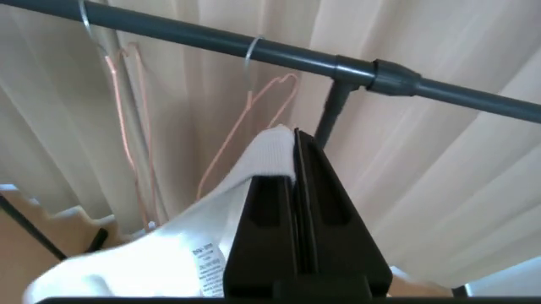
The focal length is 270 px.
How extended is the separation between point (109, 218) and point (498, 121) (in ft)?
5.043

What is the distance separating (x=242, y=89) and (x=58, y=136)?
25.98 inches

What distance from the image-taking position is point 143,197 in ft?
3.493

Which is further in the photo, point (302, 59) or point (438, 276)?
point (438, 276)

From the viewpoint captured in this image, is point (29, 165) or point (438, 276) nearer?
point (29, 165)

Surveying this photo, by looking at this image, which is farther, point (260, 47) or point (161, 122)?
point (161, 122)

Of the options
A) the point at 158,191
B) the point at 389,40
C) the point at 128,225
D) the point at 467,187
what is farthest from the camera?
the point at 128,225

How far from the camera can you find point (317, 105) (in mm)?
658

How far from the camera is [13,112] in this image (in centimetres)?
85.4

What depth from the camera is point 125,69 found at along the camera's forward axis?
0.655m

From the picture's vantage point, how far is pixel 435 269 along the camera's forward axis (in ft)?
4.192

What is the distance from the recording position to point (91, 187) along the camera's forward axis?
111.4 cm

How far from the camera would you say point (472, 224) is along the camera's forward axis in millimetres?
942

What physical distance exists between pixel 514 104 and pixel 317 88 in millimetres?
376

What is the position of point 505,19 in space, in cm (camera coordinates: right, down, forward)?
(41.9, -23.7, 48.3)

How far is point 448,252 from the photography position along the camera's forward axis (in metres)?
1.133

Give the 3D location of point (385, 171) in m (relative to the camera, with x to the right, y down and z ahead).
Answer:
(0.343, 0.054, 0.814)

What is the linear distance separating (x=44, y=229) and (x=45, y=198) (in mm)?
170

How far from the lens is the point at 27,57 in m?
0.663

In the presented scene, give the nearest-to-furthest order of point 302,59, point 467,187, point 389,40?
point 302,59, point 389,40, point 467,187

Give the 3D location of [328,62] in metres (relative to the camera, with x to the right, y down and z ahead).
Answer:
(0.062, -0.096, 0.289)

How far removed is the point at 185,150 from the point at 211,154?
0.085 meters

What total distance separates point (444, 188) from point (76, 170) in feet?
4.143
